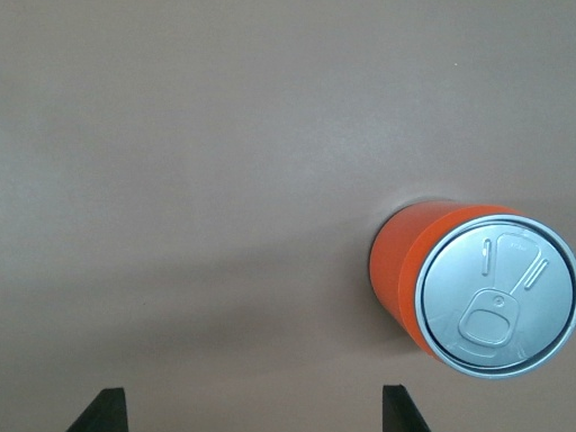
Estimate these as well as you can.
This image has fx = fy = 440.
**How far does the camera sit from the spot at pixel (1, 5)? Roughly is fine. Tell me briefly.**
It's 609 millimeters away.

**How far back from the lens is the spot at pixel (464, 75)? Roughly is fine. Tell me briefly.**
The depth is 605 millimeters.

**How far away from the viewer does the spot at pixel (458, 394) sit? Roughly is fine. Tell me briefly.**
634 millimeters.

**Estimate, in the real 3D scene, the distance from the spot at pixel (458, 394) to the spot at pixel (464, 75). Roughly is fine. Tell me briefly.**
Around 458 millimeters, point to point.

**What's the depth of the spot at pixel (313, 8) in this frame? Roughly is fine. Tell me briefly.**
Approximately 602 millimeters.

